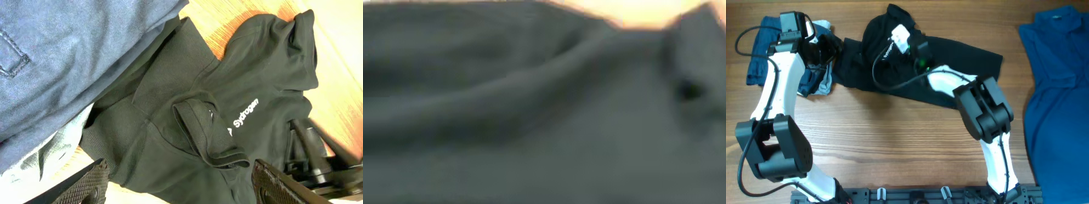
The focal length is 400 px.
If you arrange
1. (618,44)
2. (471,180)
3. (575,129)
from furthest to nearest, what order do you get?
(618,44) > (575,129) > (471,180)

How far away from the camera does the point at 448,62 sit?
190 millimetres

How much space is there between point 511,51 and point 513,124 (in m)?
0.04

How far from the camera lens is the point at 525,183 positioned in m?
0.16

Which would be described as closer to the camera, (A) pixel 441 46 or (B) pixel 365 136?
(B) pixel 365 136

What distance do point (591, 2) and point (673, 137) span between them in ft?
0.37

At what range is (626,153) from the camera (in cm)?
17.7

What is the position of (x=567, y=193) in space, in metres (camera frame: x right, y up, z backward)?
(0.010, -0.038, -0.161)

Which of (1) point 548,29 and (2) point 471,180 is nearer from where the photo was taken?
(2) point 471,180

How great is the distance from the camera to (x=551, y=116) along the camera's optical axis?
182mm

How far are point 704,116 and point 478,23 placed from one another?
0.12 metres

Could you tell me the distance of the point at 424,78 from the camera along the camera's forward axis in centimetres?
18.4

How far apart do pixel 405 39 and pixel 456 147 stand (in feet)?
0.18

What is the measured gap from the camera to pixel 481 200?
15.5cm

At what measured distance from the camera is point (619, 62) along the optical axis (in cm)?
19.9

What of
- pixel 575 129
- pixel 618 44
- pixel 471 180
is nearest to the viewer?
pixel 471 180

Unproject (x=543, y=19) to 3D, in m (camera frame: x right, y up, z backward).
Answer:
(0.001, 0.043, -0.215)

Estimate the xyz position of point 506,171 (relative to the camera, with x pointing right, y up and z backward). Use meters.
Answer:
(-0.015, -0.029, -0.165)

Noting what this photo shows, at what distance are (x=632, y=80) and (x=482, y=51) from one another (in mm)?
74

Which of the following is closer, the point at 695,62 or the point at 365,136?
the point at 365,136

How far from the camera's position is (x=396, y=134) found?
16.5cm

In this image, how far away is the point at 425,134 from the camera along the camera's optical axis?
16.7 centimetres
